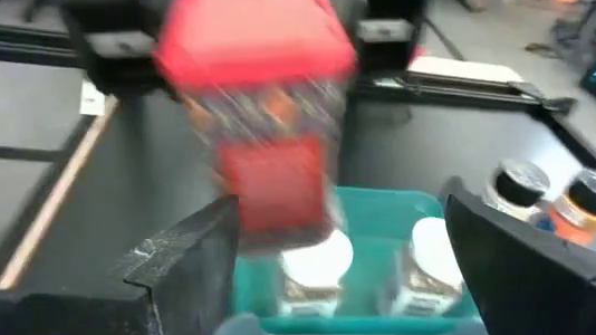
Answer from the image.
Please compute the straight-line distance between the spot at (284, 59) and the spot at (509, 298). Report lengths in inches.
3.0 inches

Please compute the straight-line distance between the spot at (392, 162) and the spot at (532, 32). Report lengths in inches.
163.8 inches

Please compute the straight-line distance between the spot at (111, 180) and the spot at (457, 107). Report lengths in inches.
21.1 inches

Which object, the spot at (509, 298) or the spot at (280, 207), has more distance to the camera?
The spot at (280, 207)

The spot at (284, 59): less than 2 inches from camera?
No

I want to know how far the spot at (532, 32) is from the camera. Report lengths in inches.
142.1 inches

